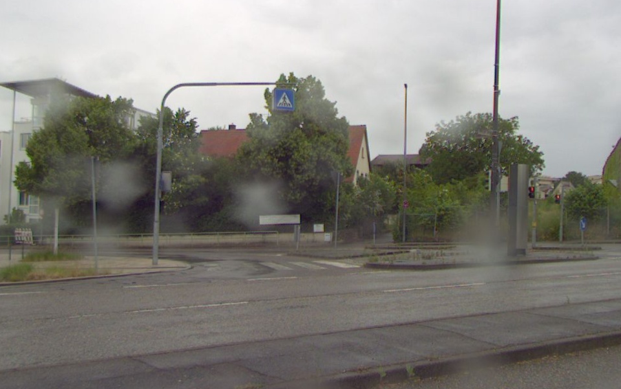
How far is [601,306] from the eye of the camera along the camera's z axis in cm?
907

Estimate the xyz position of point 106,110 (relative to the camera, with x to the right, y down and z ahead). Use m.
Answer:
(-15.61, -6.19, 47.29)

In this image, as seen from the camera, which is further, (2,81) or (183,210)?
(2,81)

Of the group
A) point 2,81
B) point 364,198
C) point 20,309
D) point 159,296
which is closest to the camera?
point 20,309

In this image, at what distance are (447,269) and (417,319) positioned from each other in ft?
28.0

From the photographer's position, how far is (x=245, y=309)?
892cm

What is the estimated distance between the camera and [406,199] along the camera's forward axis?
157ft

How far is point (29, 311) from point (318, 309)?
411 cm

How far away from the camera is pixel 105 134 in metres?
49.2

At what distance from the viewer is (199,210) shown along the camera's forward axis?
47.2 meters

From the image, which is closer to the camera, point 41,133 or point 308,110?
point 41,133

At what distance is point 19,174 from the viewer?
2584 centimetres

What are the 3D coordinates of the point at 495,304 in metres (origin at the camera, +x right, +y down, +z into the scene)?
(2.77, 1.61, 10.04)

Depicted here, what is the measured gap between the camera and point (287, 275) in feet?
45.5

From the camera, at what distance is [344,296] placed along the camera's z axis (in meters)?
10.7

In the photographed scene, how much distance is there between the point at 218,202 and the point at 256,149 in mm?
6712

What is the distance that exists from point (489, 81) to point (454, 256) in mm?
6075

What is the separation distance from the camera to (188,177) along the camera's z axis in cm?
4664

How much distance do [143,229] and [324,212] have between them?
14.0 meters

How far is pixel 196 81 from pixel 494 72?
1017cm

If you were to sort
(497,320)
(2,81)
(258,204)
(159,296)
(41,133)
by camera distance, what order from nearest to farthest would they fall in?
(497,320) → (159,296) → (41,133) → (258,204) → (2,81)

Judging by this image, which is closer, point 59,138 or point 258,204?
point 59,138

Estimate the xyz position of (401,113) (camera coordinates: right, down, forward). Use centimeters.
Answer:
(598, -519, 4376)
